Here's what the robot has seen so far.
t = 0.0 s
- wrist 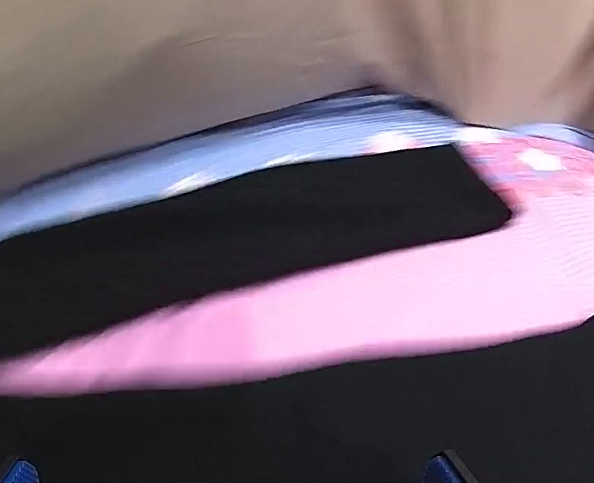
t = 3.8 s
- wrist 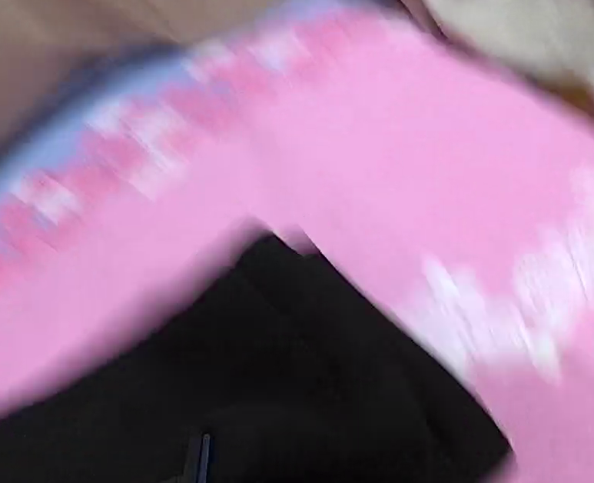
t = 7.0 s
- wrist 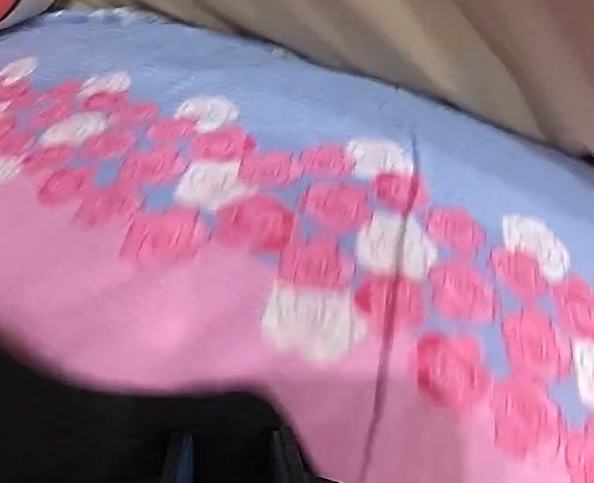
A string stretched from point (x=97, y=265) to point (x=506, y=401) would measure 15 centimetres.
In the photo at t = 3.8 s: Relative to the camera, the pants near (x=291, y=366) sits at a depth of 15 centimetres.
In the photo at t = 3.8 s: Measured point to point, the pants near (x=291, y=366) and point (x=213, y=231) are 10 centimetres apart.
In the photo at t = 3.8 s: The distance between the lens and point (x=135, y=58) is 40 centimetres.
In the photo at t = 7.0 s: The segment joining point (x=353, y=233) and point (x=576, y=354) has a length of 10 centimetres.
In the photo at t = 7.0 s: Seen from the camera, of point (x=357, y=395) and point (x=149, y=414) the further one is point (x=357, y=395).
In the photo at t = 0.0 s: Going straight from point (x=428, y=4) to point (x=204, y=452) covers 40 centimetres.
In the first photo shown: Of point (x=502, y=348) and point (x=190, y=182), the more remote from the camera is point (x=190, y=182).
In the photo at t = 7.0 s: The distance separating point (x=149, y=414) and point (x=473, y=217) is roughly 16 centimetres.
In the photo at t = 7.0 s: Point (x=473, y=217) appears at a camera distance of 21 centimetres.
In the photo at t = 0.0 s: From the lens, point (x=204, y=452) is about 20 centimetres away.
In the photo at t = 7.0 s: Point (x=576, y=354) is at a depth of 16 centimetres.
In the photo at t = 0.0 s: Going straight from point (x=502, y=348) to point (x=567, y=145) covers 30 centimetres.
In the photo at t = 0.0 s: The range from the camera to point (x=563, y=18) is 39 centimetres.
